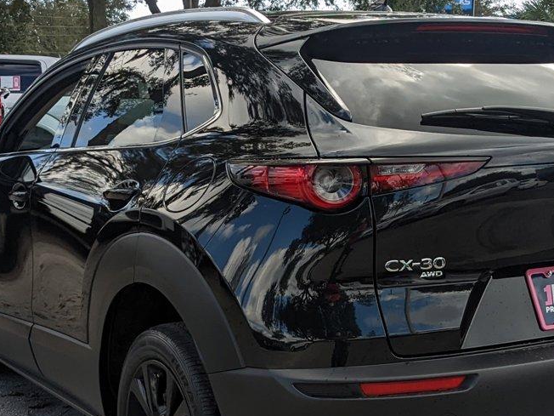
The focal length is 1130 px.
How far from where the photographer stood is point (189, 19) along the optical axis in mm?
4140

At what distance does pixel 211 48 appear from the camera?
12.4 ft

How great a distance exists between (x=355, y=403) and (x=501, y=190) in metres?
0.74

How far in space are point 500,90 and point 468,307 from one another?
2.51ft

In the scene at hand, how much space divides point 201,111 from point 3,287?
68.9 inches

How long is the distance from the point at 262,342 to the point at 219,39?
3.78 feet

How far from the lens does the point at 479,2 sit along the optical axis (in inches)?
1522

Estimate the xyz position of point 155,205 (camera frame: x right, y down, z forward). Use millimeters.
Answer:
(-384, -6, 3629)

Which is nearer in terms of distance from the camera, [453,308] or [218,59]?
[453,308]

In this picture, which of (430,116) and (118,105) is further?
(118,105)

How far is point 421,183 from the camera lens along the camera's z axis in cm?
310

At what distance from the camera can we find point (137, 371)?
374 cm

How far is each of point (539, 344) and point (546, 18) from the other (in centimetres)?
3541

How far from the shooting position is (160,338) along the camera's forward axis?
3558 millimetres

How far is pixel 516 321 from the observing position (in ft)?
10.5

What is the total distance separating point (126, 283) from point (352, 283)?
985mm

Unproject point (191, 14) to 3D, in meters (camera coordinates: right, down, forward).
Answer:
(-0.31, -0.70, 4.25)

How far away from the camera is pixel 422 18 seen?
12.0 ft

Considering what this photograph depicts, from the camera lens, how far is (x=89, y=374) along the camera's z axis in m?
4.16

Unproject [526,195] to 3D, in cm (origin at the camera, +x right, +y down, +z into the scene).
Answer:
(72, -4, 322)

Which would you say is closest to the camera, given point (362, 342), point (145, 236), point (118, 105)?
point (362, 342)

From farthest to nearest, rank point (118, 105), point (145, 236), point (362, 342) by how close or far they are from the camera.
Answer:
point (118, 105) → point (145, 236) → point (362, 342)
